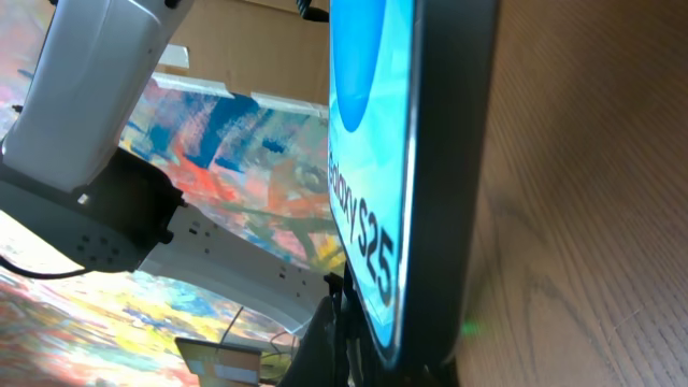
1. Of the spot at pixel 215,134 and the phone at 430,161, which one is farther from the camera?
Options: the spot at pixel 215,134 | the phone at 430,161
the spot at pixel 215,134
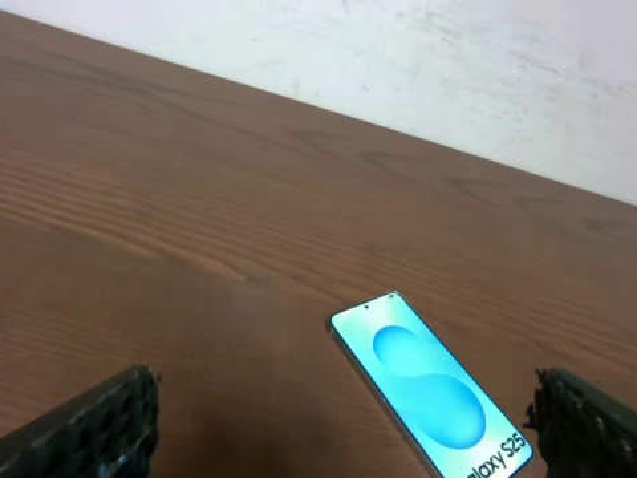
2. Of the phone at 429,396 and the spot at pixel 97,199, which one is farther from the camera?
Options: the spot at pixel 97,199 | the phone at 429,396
the spot at pixel 97,199
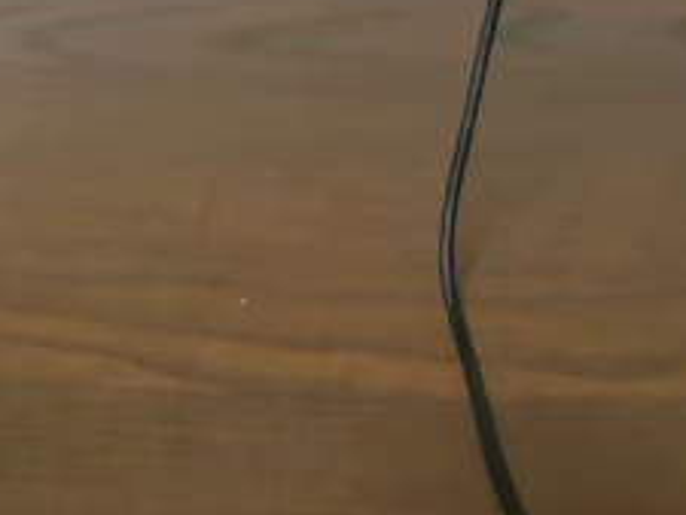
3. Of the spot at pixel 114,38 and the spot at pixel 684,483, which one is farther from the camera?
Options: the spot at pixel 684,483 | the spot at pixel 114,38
the spot at pixel 114,38
